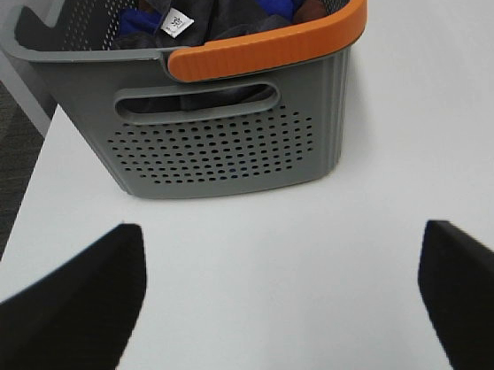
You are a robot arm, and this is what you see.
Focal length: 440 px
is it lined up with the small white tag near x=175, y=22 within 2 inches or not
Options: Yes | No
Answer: No
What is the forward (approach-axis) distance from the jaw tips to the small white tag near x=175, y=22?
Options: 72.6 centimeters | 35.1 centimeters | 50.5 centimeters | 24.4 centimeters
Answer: 35.1 centimeters
